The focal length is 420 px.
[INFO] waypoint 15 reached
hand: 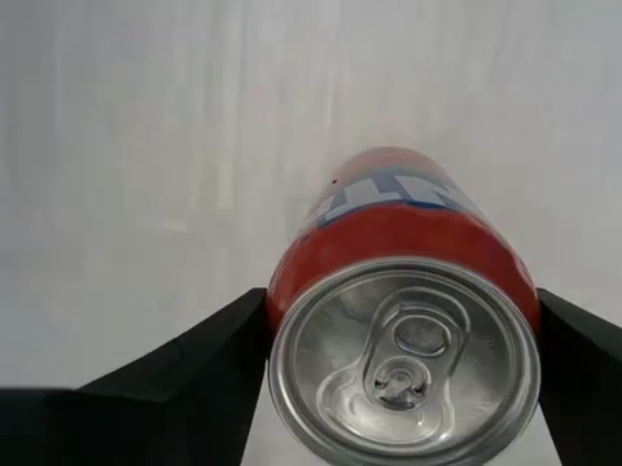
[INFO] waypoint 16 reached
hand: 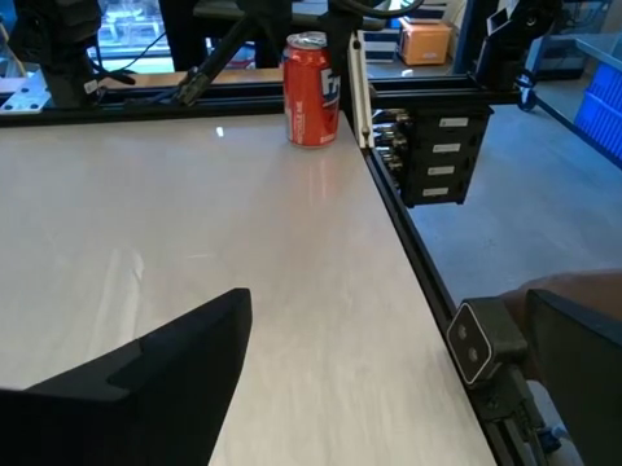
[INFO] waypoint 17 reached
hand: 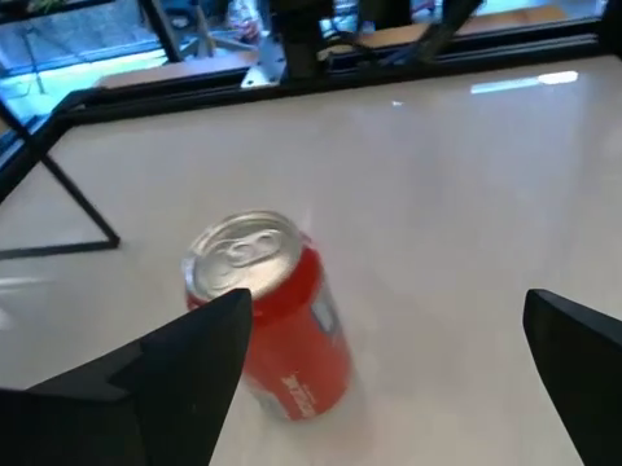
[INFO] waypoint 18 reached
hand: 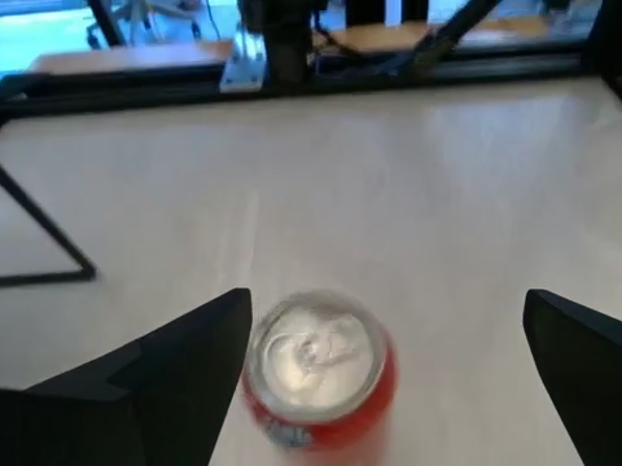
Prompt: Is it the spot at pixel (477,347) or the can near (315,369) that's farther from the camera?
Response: the spot at pixel (477,347)

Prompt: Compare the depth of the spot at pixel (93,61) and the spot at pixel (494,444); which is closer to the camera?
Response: the spot at pixel (494,444)

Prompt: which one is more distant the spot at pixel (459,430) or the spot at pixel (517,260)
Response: the spot at pixel (517,260)

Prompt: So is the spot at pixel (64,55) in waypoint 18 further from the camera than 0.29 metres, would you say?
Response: yes

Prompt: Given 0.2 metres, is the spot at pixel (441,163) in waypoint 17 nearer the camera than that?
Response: no

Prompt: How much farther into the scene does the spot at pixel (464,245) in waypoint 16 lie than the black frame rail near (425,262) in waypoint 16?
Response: 1.21 metres

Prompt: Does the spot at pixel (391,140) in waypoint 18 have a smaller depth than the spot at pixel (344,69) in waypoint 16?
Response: yes

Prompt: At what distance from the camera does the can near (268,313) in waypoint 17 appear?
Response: 0.17 metres

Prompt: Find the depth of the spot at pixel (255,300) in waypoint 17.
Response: 0.17 metres

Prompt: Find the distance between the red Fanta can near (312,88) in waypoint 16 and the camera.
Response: 0.48 metres

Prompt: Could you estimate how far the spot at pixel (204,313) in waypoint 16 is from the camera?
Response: 0.09 metres

